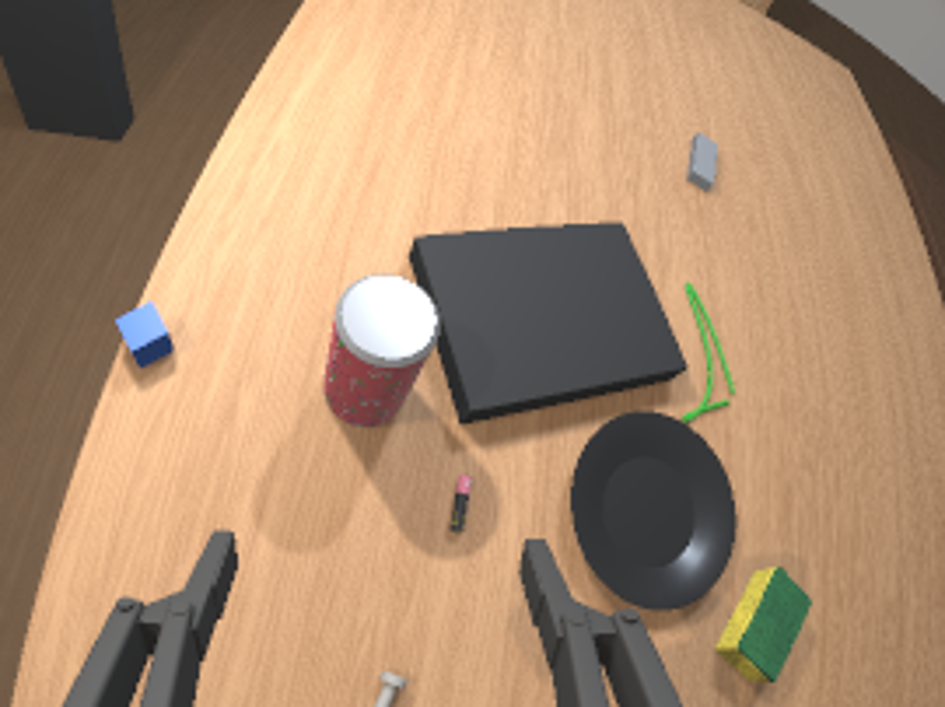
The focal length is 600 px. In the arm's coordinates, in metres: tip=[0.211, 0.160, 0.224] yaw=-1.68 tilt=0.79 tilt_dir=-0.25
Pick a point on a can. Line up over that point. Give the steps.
Can: at (379, 348)
Spot straight below the gripper: (327, 593)
Gap right in the image ≈ 0.017 m
Gap up in the image ≈ 0.138 m
Image right, in the arm's axes = (cos(yaw), sin(yaw)) = (cos(-1.68), sin(-1.68)) = (-0.109, -0.994)
Image up, in the arm's axes = (-sin(yaw), cos(yaw)) = (0.994, -0.109)
Move = gap right * image right + gap up * image up = 0.017 * (-0.109, -0.994) + 0.138 * (0.994, -0.109) = (0.135, -0.032) m
Goal = tip + move = (0.211, 0.160) + (0.135, -0.032) = (0.346, 0.128) m
Length of the move = sqrt(0.135^2 + (-0.032)^2) = 0.139 m
Lined up to begin with (within 0.02 m)? 0.139 >= 0.02, so no
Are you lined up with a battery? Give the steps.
Battery: at (460, 502)
Spot straight below the gripper: (327, 593)
Gap right in the image ≈ 0.097 m
Gap up in the image ≈ 0.071 m
Image right, in the arm's axes = (cos(yaw), sin(yaw)) = (cos(-1.68), sin(-1.68)) = (-0.109, -0.994)
Image up, in the arm's axes = (-sin(yaw), cos(yaw)) = (0.994, -0.109)
Move = gap right * image right + gap up * image up = 0.097 * (-0.109, -0.994) + 0.071 * (0.994, -0.109) = (0.060, -0.104) m
Goal = tip + move = (0.211, 0.160) + (0.060, -0.104) = (0.271, 0.056) m
Length of the move = sqrt(0.060^2 + (-0.104)^2) = 0.120 m
Lined up (within 0.02 m)? 0.120 >= 0.02, so no
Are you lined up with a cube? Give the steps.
Cube: at (145, 334)
Spot straight below the gripper: (327, 593)
Gap right in the image ≈ -0.151 m
Gap up in the image ≈ 0.179 m
Image right, in the arm's axes = (cos(yaw), sin(yaw)) = (cos(-1.68), sin(-1.68)) = (-0.109, -0.994)
Image up, in the arm's axes = (-sin(yaw), cos(yaw)) = (0.994, -0.109)
Move = gap right * image right + gap up * image up = -0.151 * (-0.109, -0.994) + 0.179 * (0.994, -0.109) = (0.194, 0.131) m
Goal = tip + move = (0.211, 0.160) + (0.194, 0.131) = (0.405, 0.291) m
Length of the move = sqrt(0.194^2 + 0.131^2) = 0.234 m
Lined up (within 0.02 m)? 0.234 >= 0.02, so no
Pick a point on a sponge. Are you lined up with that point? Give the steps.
Sponge: at (764, 624)
Spot straight below the gripper: (327, 593)
Gap right in the image ≈ 0.368 m
Gap up in the image ≈ -0.040 m
Image right, in the arm's axes = (cos(yaw), sin(yaw)) = (cos(-1.68), sin(-1.68)) = (-0.109, -0.994)
Image up, in the arm's axes = (-sin(yaw), cos(yaw)) = (0.994, -0.109)
Move = gap right * image right + gap up * image up = 0.368 * (-0.109, -0.994) + (-0.040) * (0.994, -0.109) = (-0.080, -0.361) m
Goal = tip + move = (0.211, 0.160) + (-0.080, -0.361) = (0.131, -0.201) m
Length of the move = sqrt((-0.080)^2 + (-0.361)^2) = 0.370 m
Lined up (within 0.02 m)? 0.370 >= 0.02, so no
